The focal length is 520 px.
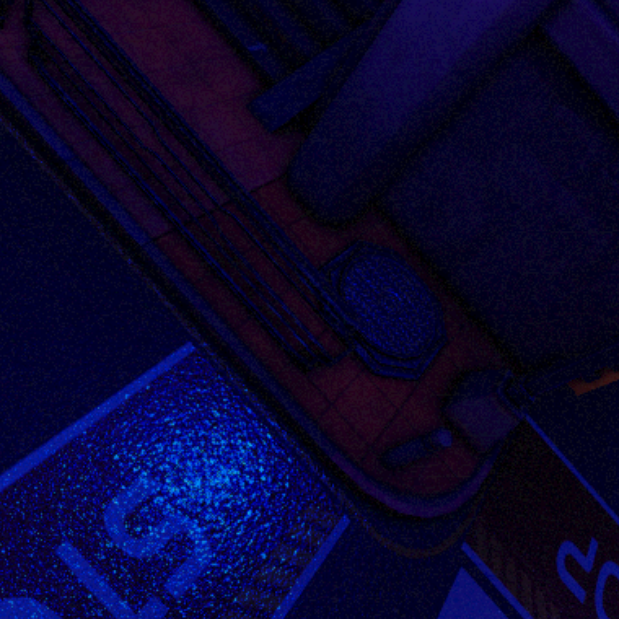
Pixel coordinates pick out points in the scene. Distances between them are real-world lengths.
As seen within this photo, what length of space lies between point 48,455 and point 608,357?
5.65 metres

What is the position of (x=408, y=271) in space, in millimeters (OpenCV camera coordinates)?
(1518, -581, 7780)

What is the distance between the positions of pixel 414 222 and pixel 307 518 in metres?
4.67

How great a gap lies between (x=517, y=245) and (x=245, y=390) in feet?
14.1

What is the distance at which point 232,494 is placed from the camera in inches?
213

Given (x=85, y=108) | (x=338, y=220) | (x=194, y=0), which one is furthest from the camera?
(x=194, y=0)

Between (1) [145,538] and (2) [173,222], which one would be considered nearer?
(1) [145,538]

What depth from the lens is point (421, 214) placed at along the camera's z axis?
7930mm

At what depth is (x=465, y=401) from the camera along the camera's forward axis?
673 centimetres

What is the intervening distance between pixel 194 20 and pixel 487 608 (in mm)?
9222

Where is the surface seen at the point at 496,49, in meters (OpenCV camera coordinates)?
(1.94, -2.69, 5.19)

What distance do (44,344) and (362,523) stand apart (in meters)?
3.81

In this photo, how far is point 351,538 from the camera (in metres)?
5.77

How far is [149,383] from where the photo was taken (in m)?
5.53

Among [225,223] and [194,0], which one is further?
[194,0]

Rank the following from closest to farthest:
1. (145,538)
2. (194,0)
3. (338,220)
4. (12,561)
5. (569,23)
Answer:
(12,561) → (145,538) → (569,23) → (338,220) → (194,0)

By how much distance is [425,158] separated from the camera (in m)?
7.42

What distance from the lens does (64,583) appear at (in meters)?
4.47

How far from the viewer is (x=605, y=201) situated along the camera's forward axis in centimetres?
620

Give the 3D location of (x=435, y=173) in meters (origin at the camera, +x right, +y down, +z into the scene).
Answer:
(1.86, -1.99, 7.44)

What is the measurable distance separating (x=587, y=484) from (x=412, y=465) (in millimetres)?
3713

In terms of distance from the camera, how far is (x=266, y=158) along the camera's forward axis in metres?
7.60

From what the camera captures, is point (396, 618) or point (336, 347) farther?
point (336, 347)
